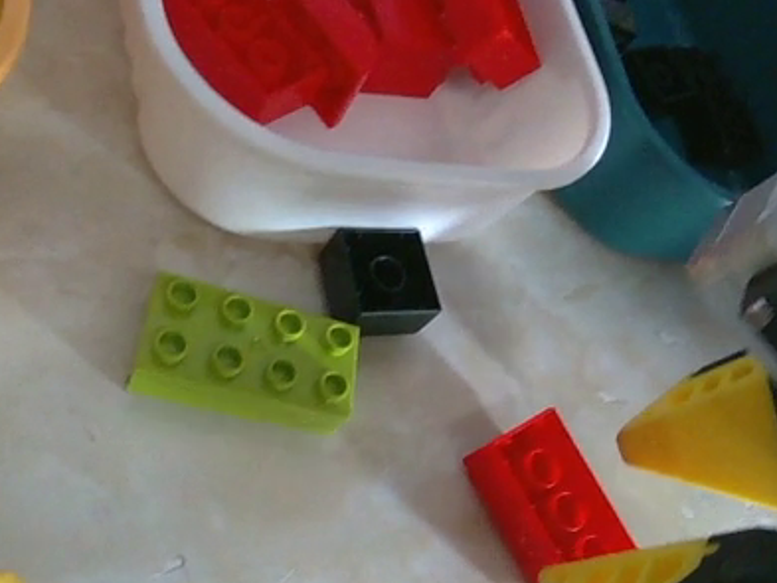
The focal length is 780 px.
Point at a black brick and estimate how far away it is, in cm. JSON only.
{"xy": [380, 277], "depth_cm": 25.7}
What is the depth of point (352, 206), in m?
0.240
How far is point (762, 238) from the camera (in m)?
0.165
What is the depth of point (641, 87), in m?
0.380
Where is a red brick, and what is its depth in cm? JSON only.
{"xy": [532, 491], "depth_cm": 25.3}
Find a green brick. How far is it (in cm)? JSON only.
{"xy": [248, 350], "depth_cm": 22.6}
